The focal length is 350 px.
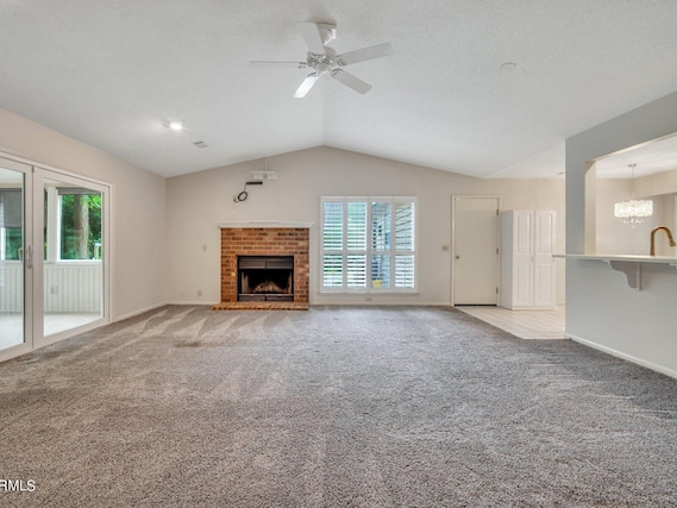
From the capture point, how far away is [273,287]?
6.46 meters

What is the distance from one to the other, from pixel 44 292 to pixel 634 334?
596 centimetres

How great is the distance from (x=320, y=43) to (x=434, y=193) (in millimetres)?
4423

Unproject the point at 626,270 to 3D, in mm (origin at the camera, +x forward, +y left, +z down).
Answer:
(3405, -2722, 157)

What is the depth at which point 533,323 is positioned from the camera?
5060 millimetres

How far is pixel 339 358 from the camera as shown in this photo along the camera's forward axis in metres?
3.28

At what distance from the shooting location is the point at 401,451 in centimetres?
178

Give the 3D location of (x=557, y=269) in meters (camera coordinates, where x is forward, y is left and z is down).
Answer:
(6.25, -3.83, 0.27)

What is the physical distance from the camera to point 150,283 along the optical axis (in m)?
5.76

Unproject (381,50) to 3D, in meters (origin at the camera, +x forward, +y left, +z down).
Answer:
(2.46, -0.30, -1.44)

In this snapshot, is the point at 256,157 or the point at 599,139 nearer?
the point at 599,139

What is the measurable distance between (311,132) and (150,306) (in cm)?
395

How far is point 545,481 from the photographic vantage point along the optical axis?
1.59 meters

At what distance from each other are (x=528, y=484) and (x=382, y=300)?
4.82m

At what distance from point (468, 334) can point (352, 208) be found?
10.1 feet

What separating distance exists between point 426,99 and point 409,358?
2.73 metres

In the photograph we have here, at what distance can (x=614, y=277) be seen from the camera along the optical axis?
11.8 feet

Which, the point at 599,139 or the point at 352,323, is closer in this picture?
the point at 599,139

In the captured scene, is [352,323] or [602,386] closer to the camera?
[602,386]

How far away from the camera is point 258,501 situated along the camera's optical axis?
1389 mm

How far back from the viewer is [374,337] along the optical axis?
4.10 meters

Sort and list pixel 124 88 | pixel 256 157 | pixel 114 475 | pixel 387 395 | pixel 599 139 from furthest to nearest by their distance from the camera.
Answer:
1. pixel 256 157
2. pixel 599 139
3. pixel 124 88
4. pixel 387 395
5. pixel 114 475

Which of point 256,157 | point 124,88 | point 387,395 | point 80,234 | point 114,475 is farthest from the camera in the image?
point 256,157
